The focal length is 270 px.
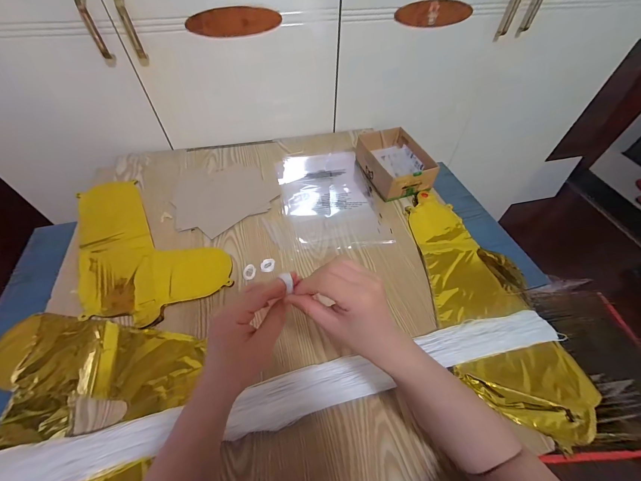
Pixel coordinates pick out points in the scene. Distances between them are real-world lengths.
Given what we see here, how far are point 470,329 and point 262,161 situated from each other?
605 mm

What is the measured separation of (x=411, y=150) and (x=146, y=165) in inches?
26.78

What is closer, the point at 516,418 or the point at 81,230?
the point at 516,418

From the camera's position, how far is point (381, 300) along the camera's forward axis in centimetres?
23.8

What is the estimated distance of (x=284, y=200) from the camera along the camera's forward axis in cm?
63.3

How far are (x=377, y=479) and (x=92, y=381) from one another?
16.33 inches

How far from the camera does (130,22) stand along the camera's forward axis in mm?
528

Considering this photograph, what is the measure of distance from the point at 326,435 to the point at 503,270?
43.5cm

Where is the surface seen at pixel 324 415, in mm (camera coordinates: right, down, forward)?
(6, 242, 373)

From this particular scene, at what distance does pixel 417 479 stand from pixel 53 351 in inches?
21.90

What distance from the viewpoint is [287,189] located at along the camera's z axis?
2.171ft

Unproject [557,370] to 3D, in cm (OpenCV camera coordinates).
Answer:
(36.5, 20.0, 41.6)

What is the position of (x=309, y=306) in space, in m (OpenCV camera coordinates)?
(-0.010, 0.060, 0.249)

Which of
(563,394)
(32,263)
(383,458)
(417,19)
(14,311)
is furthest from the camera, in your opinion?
(417,19)

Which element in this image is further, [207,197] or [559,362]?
[207,197]

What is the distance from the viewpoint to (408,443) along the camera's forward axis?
356 mm

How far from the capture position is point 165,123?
0.693 m

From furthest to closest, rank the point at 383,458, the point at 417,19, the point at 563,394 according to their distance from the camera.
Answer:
1. the point at 417,19
2. the point at 563,394
3. the point at 383,458

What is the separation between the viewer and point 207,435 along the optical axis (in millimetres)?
235

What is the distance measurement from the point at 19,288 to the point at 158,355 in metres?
0.334

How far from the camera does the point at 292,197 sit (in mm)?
641

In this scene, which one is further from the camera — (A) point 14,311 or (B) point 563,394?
(A) point 14,311

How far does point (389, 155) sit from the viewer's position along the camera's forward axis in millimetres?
704
